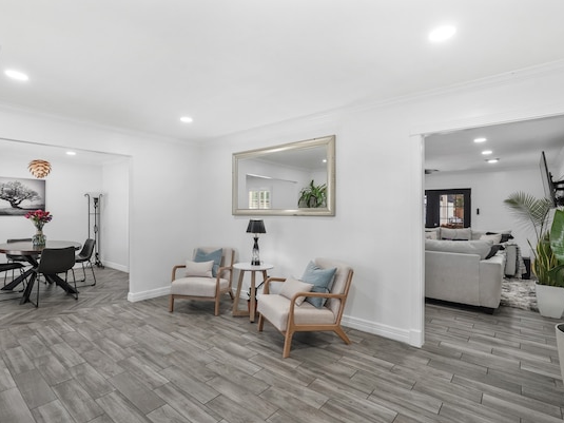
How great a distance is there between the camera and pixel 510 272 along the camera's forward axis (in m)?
6.82

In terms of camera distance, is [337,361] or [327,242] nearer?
[337,361]

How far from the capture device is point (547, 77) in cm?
264

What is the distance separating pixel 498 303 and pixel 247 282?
3.45 meters

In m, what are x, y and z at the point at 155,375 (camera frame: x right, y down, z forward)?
(-1.07, 1.38, 2.54)

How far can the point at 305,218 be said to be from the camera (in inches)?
163

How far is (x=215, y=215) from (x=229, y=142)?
1.24 metres

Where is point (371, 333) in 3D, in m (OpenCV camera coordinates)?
(1.00, 1.38, 3.53)

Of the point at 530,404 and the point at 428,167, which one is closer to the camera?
the point at 530,404

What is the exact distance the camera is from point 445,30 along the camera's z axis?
211 cm

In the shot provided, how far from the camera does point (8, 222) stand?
590 cm

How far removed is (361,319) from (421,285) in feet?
2.67

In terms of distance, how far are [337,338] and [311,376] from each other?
2.87 feet

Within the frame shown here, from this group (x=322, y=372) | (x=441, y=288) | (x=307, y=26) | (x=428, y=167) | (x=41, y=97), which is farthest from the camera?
(x=428, y=167)

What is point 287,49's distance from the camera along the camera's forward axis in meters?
2.32

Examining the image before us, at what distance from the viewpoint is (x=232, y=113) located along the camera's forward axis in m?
3.81

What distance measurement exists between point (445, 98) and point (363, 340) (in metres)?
2.59

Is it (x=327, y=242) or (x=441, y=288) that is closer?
(x=327, y=242)

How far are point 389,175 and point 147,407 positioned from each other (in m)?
3.04

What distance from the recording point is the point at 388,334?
3421mm

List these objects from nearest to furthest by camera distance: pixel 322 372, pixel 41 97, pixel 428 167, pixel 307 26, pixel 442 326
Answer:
pixel 307 26, pixel 322 372, pixel 41 97, pixel 442 326, pixel 428 167

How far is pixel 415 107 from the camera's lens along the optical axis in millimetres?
3261

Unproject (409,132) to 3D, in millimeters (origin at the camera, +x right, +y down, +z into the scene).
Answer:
(1322, -825, 3300)
